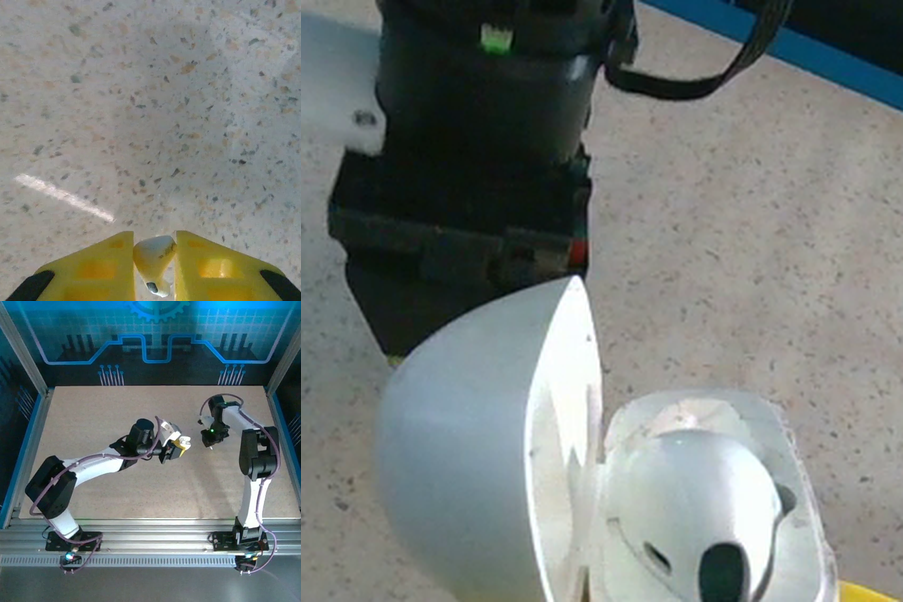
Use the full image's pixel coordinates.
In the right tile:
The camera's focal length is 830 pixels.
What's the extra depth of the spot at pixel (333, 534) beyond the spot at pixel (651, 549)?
0.217 m

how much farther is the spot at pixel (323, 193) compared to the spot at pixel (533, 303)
0.310 m

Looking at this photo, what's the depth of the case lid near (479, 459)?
0.059 m

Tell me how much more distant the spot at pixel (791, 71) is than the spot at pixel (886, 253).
0.106 m

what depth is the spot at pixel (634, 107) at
0.473 m

